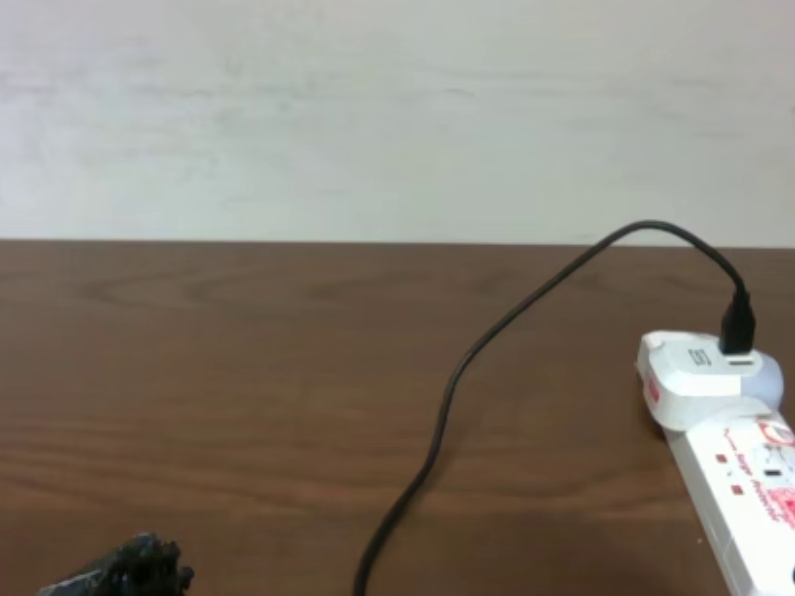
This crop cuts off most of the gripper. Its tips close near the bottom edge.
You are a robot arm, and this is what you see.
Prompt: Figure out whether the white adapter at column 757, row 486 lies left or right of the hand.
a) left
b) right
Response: b)

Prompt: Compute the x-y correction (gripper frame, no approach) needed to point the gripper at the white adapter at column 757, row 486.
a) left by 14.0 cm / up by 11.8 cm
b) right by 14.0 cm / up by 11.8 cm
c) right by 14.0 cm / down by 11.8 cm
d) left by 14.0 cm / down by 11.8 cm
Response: c)

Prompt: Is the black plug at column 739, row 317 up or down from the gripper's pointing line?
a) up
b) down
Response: b)

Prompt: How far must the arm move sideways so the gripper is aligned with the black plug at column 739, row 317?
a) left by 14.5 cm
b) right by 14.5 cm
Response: b)

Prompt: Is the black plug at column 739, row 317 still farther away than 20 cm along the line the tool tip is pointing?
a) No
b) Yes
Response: b)

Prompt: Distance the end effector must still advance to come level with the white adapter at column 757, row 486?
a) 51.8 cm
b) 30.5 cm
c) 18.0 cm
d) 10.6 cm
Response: c)

